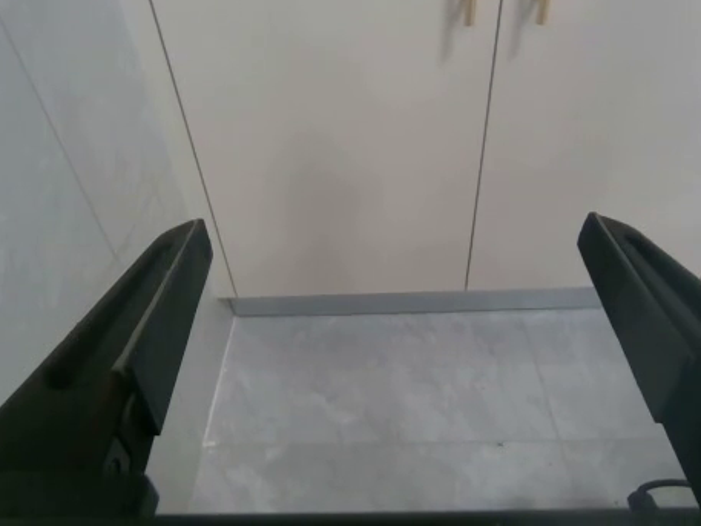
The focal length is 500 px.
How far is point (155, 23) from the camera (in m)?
0.575
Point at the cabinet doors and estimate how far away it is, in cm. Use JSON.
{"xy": [330, 128], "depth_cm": 66.0}
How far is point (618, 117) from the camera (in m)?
0.654
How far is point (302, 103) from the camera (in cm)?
63.9
